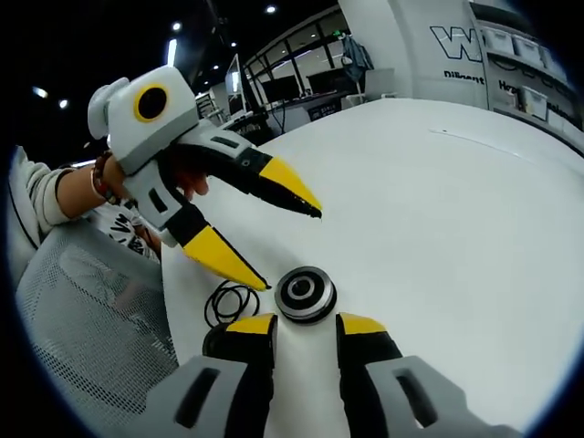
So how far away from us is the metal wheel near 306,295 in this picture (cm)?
~12.2 cm
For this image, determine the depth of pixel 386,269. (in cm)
~13.8 cm
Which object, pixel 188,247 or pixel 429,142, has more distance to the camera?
pixel 429,142
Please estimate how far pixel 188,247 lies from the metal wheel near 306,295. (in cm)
~7.9 cm
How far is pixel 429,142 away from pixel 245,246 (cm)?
~36.3 cm
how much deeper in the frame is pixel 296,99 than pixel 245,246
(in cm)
~215.1 cm
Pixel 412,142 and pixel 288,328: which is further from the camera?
pixel 412,142
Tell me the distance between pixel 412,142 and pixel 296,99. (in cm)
~266.5 cm
